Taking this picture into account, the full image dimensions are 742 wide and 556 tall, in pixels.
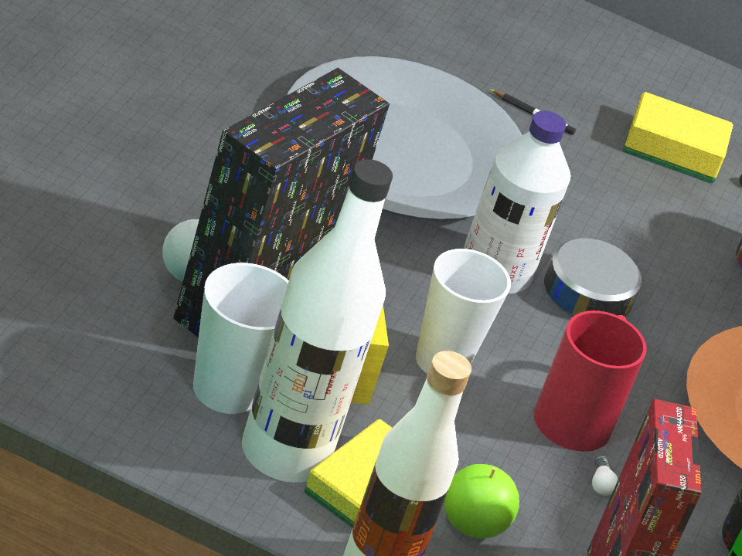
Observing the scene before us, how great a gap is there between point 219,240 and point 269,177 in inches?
3.73

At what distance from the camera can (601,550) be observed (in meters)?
2.127

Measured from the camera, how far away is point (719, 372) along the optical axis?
2.375 meters

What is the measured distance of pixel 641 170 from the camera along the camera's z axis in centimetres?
259.5

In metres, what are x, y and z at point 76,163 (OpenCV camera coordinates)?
(-0.267, -0.104, 2.394)

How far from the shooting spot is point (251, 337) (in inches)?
83.73

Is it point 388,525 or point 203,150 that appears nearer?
point 388,525

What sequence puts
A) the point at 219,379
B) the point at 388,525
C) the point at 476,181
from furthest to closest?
the point at 476,181
the point at 219,379
the point at 388,525

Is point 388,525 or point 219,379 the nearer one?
point 388,525

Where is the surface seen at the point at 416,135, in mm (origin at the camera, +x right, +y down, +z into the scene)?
(44, -137, 2542)

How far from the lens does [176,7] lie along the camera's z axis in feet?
8.567

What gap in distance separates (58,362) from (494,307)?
14.54 inches

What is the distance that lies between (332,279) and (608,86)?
0.742m

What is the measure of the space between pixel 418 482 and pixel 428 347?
0.977 feet

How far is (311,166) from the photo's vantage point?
2.166 metres

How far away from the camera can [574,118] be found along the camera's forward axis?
8.640ft

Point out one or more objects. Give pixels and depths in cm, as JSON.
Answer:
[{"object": "cup", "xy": [461, 304], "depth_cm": 222.6}]

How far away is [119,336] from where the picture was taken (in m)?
2.236
